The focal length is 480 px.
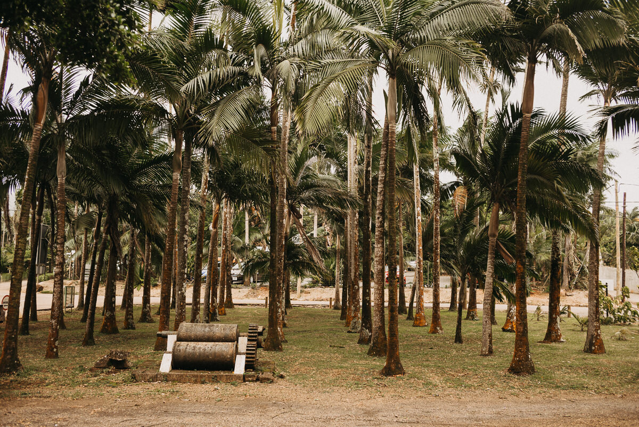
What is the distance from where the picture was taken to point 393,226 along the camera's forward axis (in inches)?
427

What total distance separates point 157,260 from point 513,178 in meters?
17.6

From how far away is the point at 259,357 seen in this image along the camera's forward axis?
1240cm

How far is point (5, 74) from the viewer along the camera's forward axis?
47.3 feet

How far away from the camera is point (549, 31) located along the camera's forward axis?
10500mm

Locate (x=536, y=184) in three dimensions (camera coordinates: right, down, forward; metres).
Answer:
(5.69, -0.76, 12.55)

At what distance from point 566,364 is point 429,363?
344 cm

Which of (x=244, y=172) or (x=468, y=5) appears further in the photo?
(x=244, y=172)

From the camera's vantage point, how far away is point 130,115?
1271cm

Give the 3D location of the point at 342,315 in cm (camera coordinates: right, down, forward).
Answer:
(119, 529, 2469)

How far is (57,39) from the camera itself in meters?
6.47

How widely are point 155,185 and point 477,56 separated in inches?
421

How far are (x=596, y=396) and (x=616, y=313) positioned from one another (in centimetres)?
1751

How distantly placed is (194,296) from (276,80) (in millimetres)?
8627

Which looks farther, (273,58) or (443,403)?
(273,58)

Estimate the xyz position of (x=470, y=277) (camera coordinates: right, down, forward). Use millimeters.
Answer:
(6071, 2559, 19250)

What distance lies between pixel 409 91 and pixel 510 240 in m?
6.20

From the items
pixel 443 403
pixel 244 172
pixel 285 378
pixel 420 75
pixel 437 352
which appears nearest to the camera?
pixel 443 403

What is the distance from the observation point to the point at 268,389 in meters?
8.95

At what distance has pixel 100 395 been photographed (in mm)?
8141

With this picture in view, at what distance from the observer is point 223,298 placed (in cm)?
2561

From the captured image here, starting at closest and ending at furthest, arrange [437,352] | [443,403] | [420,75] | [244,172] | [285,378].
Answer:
[443,403]
[285,378]
[420,75]
[437,352]
[244,172]

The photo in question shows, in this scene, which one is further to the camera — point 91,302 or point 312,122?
point 91,302
